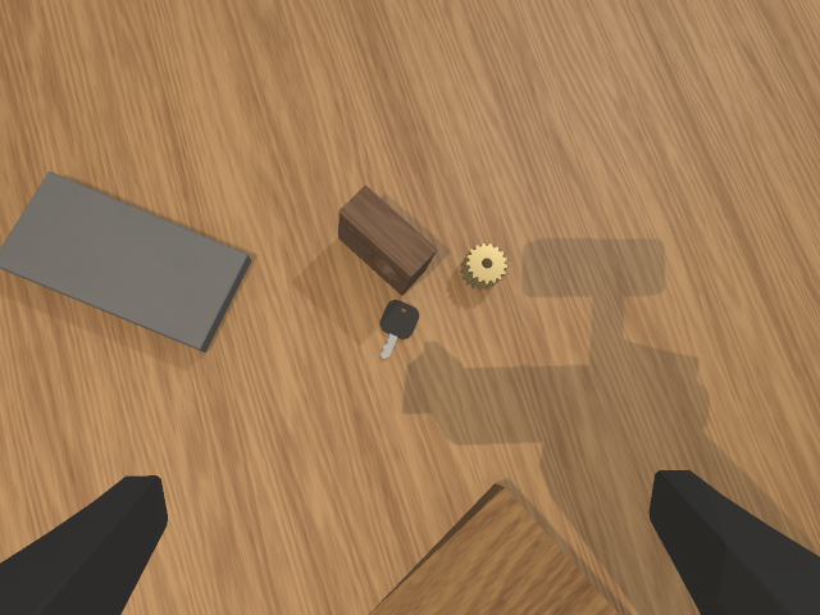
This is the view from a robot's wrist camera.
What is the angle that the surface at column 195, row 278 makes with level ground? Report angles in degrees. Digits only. 0
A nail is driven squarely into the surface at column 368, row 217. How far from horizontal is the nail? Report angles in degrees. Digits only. 90
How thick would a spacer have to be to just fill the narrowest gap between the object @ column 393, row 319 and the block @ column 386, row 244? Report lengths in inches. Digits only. 0.2
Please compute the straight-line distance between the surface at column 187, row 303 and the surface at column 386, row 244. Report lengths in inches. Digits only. 5.4
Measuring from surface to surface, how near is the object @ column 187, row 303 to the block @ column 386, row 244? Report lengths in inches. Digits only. 2.5
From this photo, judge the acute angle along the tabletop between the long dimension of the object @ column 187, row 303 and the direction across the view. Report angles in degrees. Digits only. 22
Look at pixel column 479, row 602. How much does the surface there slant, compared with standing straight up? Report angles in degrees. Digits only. 79
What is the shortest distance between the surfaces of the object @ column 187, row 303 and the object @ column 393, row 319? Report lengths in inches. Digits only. 4.0
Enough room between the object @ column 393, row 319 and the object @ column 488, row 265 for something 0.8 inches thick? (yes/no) yes
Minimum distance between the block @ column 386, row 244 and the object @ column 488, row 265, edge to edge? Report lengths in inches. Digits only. 1.0
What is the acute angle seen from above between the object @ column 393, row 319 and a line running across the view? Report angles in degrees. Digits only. 68
